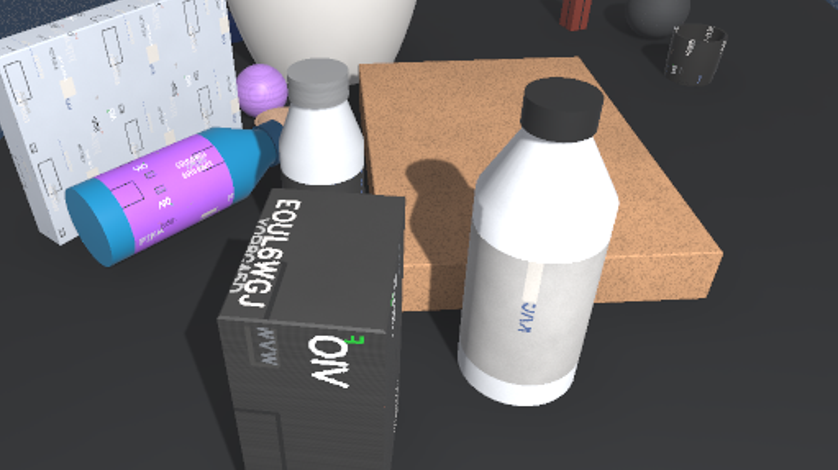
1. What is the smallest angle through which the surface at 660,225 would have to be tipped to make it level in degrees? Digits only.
0
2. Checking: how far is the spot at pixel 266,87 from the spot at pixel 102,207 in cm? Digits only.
19.3
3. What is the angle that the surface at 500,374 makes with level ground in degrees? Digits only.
90
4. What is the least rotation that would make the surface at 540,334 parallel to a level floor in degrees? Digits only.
90
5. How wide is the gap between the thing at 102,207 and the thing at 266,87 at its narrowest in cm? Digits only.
5.6
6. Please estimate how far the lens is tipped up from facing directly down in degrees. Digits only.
53
